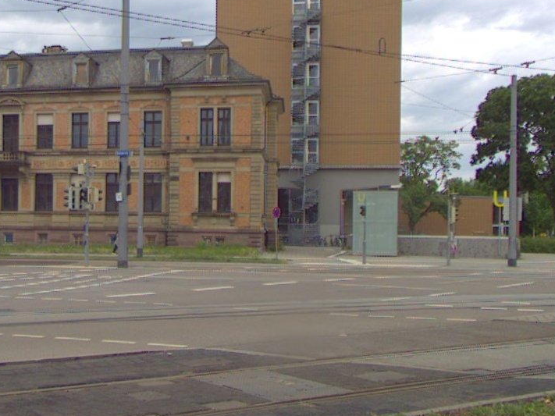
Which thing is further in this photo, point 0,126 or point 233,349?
point 0,126

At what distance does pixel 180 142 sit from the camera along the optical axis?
51.4m

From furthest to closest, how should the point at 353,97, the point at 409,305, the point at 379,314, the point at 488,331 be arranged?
the point at 353,97 > the point at 409,305 > the point at 379,314 > the point at 488,331

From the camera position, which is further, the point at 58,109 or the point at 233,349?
the point at 58,109

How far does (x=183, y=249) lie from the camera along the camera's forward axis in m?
42.1

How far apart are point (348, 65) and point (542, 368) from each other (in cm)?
7188

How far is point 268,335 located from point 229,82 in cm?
4164

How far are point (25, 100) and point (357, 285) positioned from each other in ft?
125

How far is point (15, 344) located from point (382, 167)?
7187cm

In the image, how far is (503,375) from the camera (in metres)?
8.64

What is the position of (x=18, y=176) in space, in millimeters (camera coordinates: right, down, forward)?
(-18266, -2226, 52407)

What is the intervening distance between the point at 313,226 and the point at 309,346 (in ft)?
227

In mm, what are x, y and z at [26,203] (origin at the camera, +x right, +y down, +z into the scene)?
(-17640, -343, 52392)

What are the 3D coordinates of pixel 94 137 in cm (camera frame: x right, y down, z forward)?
(-1259, -476, 5237)

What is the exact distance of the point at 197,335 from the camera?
1051 centimetres

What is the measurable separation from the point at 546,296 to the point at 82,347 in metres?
13.6

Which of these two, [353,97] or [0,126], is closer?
[0,126]

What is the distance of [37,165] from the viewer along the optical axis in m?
52.5

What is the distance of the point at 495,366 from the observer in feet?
30.9

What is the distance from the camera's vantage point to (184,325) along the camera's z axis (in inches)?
466

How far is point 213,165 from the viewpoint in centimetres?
5156

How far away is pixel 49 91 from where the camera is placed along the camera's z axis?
52.5 meters

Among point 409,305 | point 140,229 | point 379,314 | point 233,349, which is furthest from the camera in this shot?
point 140,229
